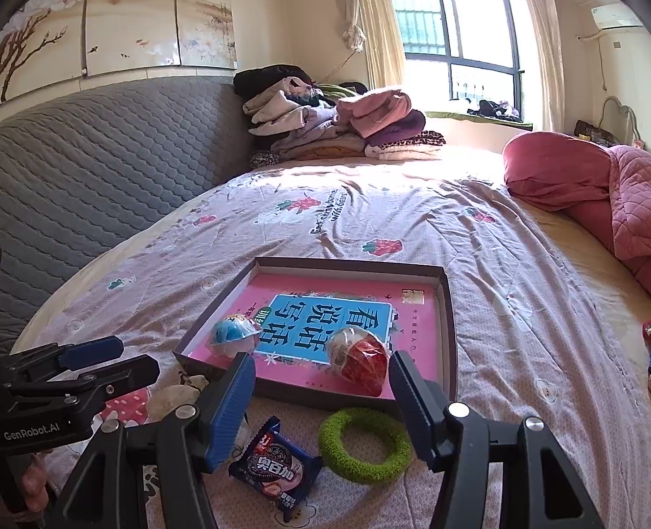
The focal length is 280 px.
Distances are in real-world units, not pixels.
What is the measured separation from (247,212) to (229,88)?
1.05 meters

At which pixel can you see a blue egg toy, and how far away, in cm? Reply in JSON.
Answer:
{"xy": [235, 333], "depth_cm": 26.5}

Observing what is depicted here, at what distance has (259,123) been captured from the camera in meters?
1.30

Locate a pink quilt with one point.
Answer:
(631, 205)

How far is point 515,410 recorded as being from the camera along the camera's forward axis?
0.19 m

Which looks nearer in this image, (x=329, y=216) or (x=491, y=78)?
(x=329, y=216)

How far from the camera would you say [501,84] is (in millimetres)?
2310

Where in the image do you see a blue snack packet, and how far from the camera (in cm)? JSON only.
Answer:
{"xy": [278, 463], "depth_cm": 16.9}

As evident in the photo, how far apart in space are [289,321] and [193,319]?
0.15 m

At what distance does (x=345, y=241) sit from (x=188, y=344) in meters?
0.34

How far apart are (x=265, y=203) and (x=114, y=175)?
53.2 centimetres

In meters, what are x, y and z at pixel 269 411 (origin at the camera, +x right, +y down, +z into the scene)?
(-0.054, 0.142, 0.236)

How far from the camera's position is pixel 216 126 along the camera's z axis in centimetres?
113.3

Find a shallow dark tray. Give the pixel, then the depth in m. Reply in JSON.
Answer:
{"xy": [448, 313], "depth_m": 0.301}

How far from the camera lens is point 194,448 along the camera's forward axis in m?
0.06

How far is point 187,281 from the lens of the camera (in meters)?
0.46

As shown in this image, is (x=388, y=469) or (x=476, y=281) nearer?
(x=388, y=469)

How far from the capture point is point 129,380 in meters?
0.11

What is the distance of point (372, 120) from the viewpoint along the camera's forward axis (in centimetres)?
110.9

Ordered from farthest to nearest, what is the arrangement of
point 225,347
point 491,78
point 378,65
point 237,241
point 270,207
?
point 491,78
point 378,65
point 270,207
point 237,241
point 225,347

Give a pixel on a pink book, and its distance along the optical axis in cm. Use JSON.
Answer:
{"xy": [416, 331], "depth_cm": 30.6}

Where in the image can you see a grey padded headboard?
(80, 165)

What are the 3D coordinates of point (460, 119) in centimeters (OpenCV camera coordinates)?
(134.0, -147.4, 224.1)
